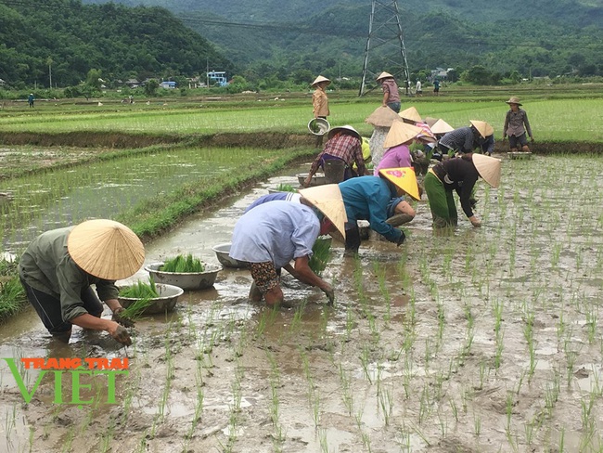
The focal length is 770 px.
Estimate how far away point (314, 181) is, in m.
9.352
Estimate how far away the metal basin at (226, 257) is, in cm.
629.3
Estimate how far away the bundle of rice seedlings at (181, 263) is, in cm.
558.2
